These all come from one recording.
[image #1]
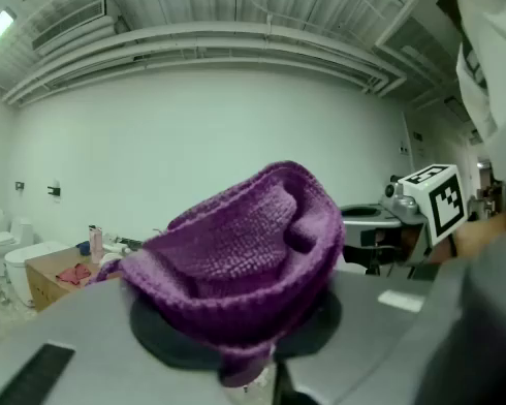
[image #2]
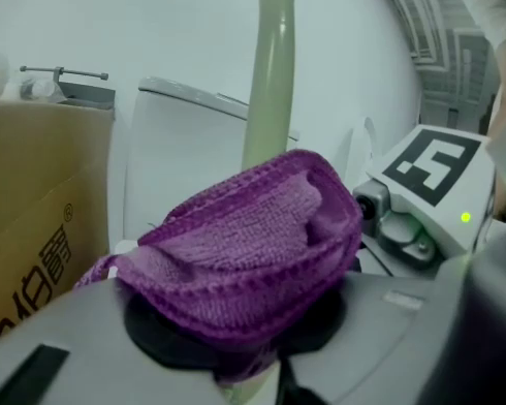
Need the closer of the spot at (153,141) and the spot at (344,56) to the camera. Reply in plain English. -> Looks like the spot at (153,141).
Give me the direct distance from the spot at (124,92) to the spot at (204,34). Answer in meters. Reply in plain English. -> 0.30m or so.
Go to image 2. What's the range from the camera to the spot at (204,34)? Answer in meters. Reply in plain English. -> The depth is 0.29m.
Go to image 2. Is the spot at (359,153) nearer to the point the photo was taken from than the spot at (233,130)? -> No
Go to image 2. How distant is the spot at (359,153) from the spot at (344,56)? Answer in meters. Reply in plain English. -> Close to 0.51m.
